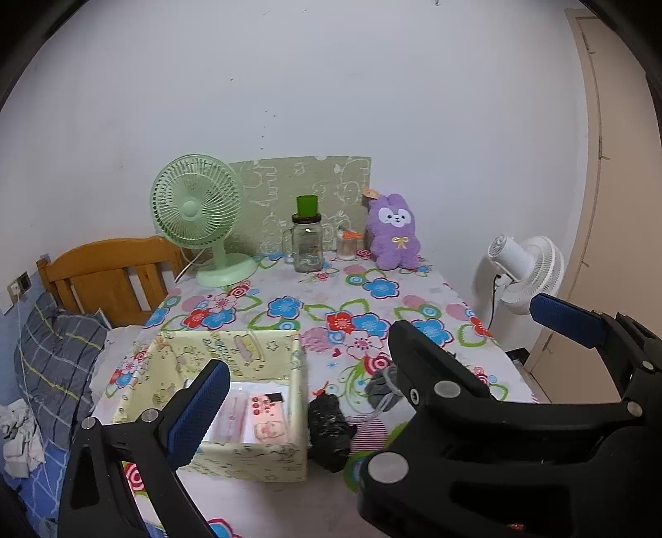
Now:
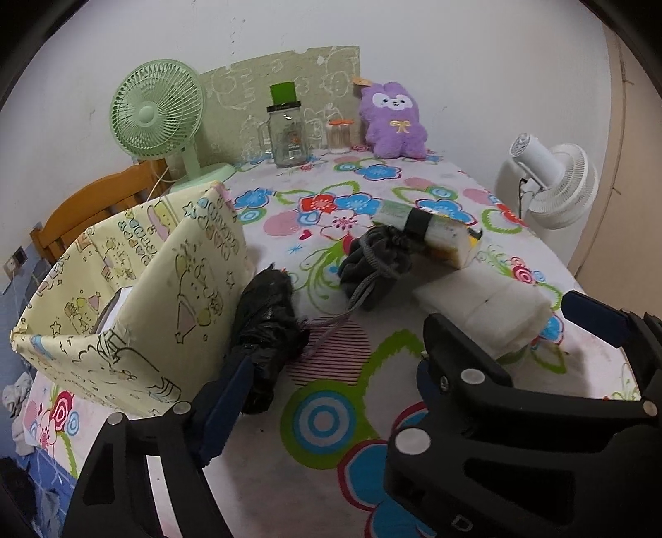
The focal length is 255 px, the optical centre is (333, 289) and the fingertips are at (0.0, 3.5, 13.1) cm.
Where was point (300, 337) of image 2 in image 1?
[352, 430]
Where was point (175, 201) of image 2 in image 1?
[261, 337]
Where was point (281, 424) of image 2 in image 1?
[343, 475]
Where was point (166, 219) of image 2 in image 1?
[250, 347]
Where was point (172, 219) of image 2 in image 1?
[256, 348]
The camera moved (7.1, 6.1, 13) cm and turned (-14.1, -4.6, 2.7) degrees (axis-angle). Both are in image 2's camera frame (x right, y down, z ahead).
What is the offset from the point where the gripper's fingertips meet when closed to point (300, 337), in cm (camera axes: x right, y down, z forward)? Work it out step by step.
Same point in image 1: (352, 430)
Lens distortion: large, but it mostly cancels out here
Corrected for the turn = (352, 430) rotated by (14.1, 4.6, -2.7) degrees = (375, 356)
Shift in x = 375 - 300 = 75 px
Pixels from centre = 375 - 333 = 42 px
Depth = (focal length × move right - pixels from centre × move ahead) / shift = (255 × 7.1 - 42 × 13) / 75 = (1810.5 - 546) / 75 = 1264.5 / 75 = 16.9 cm
Right of the camera = (x - centre x) × depth / focal length = (300 - 333) × 16.9 / 255 = -2.2 cm
Down from the camera = (y - centre y) × depth / focal length = (337 - 289) × 16.9 / 255 = 3.2 cm
Offset = (right, down, depth) - fingertips = (-2.2, 3.2, 16.9) - (0.0, 3.5, 13.1) = (-2.2, -0.3, 3.8) cm
Between the fingers? no
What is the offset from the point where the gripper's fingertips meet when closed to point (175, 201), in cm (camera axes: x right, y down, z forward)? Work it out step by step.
Same point in image 1: (261, 337)
Lens distortion: too large to triangulate
Depth ≈ 17.5 cm
Right of the camera ≈ -13.3 cm
Down from the camera ≈ -7.4 cm
Offset = (right, down, depth) - fingertips = (-13.3, -7.4, 17.5) - (0.0, 3.5, 13.1) = (-13.3, -10.9, 4.4) cm
Between the fingers? no
